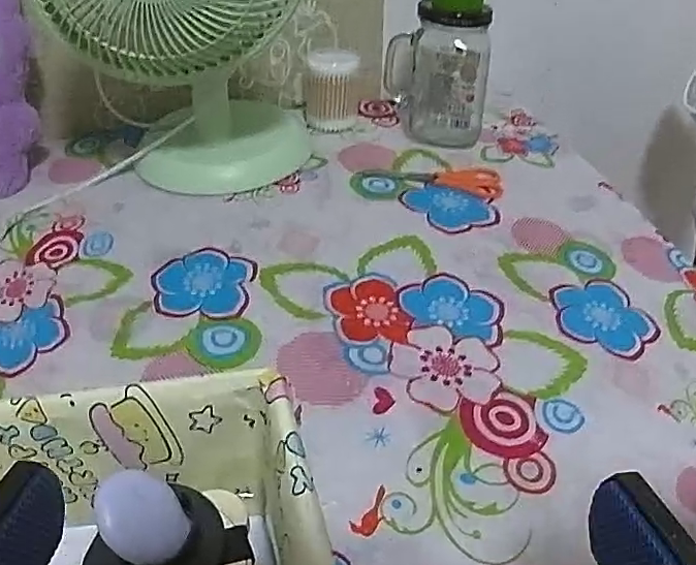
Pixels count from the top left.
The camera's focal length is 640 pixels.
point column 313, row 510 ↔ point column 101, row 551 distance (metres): 0.097
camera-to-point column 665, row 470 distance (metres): 0.326
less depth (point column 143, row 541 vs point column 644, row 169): point column 143, row 541
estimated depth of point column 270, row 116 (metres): 0.624
